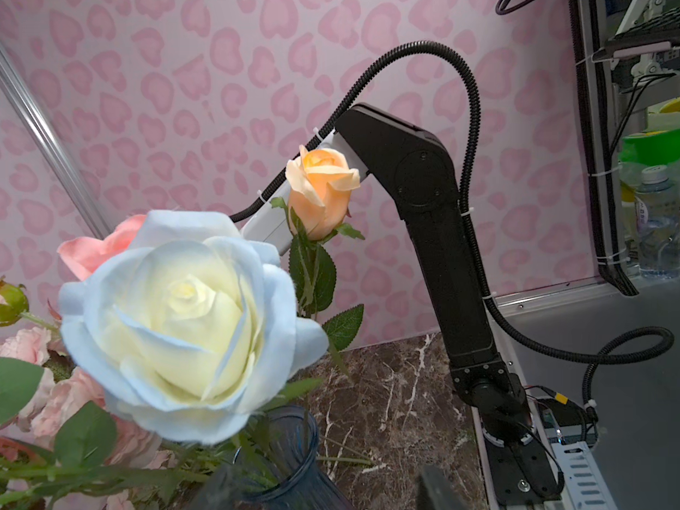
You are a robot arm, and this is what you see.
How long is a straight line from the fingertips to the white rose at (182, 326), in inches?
My estimate: 2.4 inches.

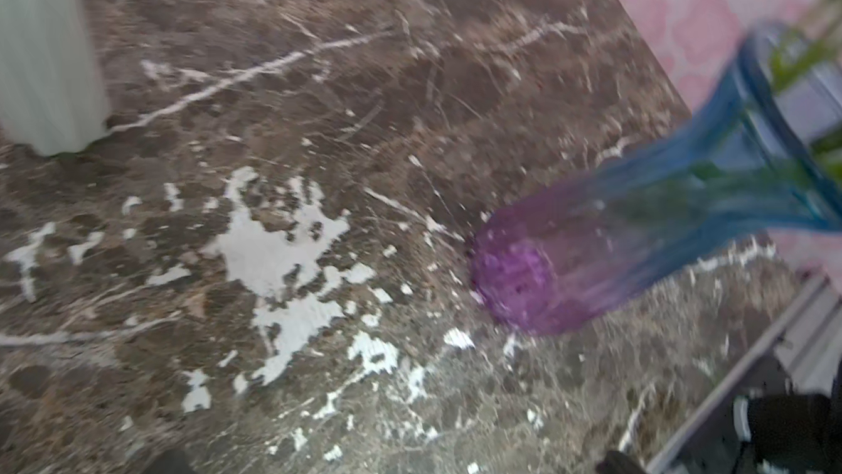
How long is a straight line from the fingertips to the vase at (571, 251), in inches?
My estimate: 8.2 inches.

